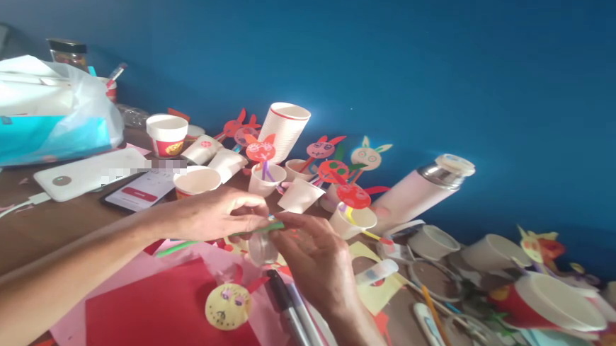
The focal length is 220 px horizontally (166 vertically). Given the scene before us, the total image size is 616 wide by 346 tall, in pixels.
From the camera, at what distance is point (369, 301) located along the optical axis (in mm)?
373

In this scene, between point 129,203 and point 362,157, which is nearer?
point 129,203

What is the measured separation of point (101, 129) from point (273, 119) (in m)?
0.324

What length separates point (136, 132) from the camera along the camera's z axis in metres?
0.472

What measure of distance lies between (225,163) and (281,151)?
11.3 cm

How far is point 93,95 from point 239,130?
10.52 inches

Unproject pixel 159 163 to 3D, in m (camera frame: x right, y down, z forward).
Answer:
(-0.312, -0.023, 0.422)

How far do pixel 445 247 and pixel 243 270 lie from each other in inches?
13.76

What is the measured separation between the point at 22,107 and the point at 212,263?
0.505m

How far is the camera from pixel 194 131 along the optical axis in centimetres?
48.3

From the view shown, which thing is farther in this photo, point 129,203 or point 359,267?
point 359,267

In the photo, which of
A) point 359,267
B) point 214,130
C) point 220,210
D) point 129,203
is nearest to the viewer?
point 220,210

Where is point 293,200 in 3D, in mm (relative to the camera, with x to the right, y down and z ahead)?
(-30, 65, 416)

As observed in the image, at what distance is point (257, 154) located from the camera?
0.407 m

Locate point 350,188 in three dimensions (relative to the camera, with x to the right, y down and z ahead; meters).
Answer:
(0.064, 0.030, 0.372)

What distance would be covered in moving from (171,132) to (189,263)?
0.303 meters

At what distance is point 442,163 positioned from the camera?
13.84 inches

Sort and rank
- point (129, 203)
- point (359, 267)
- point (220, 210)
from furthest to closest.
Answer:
point (359, 267) > point (129, 203) > point (220, 210)

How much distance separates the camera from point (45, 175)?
27.3 centimetres

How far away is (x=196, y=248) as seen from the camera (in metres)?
0.326

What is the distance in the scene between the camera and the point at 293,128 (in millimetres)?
388

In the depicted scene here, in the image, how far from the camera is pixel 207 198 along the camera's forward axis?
0.201 meters
